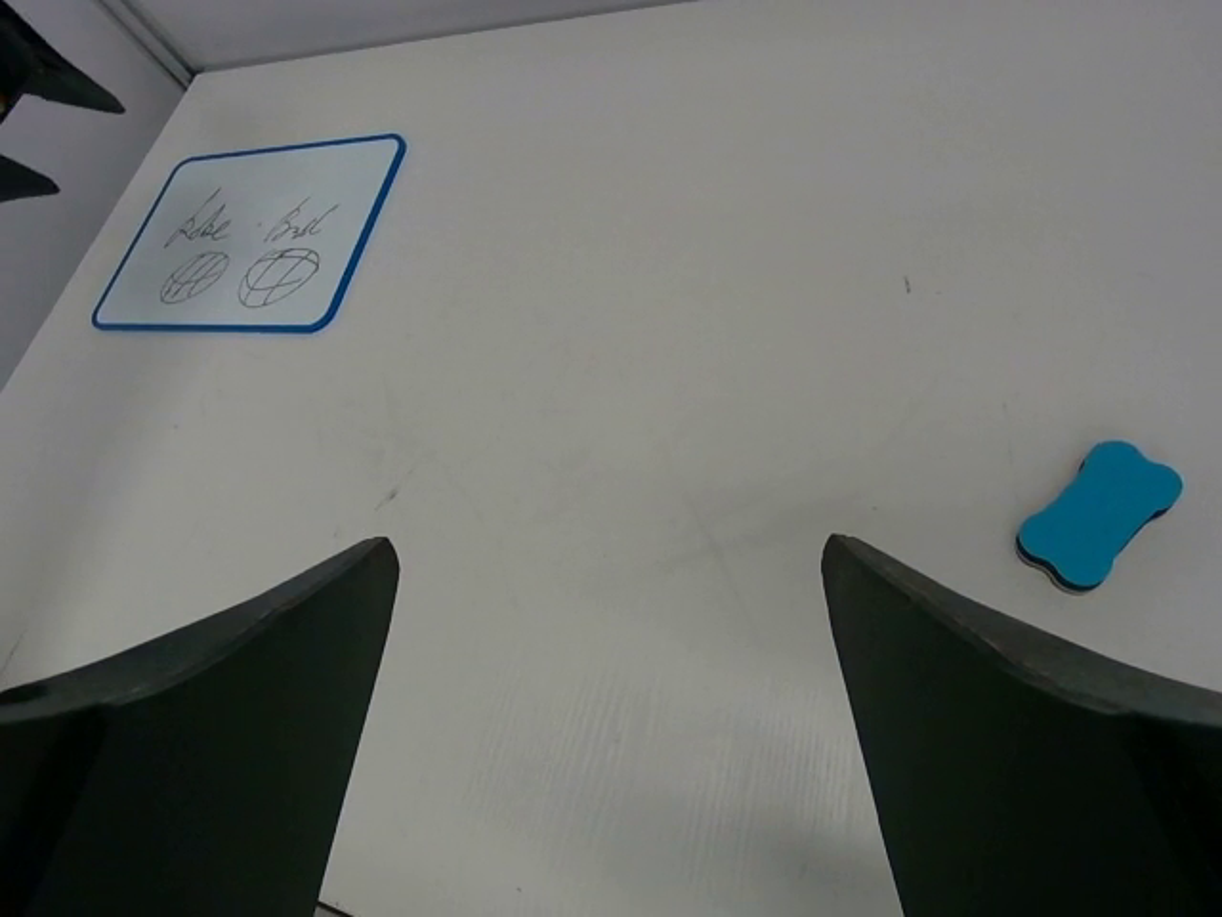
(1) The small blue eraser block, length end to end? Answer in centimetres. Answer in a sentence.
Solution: It comes to about 7.8 centimeters.
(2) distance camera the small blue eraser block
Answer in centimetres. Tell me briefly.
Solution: Around 36.8 centimeters.
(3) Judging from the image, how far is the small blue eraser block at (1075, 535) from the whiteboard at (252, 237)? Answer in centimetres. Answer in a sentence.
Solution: I get 69.8 centimeters.
